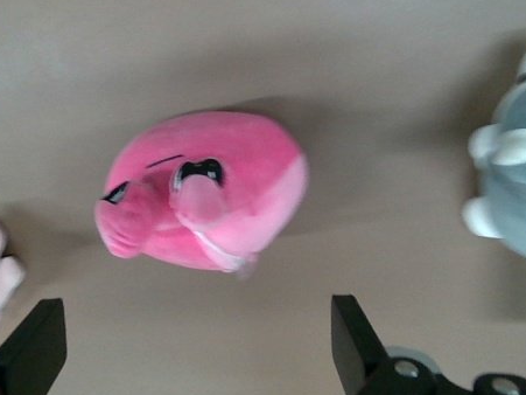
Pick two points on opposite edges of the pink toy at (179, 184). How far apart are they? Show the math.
Actual size ≈ 17.1 cm
Opposite edges: (110, 174), (299, 202)
Apparent size = √((299 - 110)² + (202 - 174)²) = 191 px
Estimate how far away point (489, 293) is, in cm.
46.3
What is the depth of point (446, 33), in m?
0.408
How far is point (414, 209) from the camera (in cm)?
45.8
